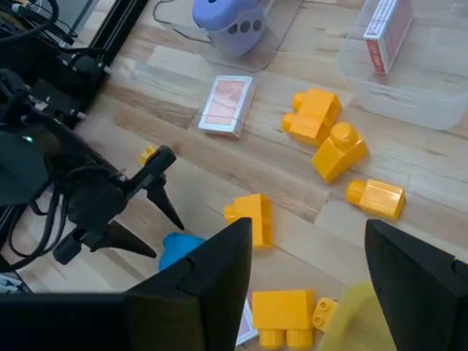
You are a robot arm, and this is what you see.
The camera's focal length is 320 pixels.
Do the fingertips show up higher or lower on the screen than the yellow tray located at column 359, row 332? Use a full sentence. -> In the photo, the fingertips appear higher than the yellow tray located at column 359, row 332.
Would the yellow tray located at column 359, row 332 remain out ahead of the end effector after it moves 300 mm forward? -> no
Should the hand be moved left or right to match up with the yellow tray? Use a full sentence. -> To reach the yellow tray, the hand has to go right.
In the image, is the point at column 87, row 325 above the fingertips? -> No.
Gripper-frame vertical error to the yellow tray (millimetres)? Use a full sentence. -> The TCP, moving up or down in the tool frame to center on the yellow tray, needs to go 210 mm down.
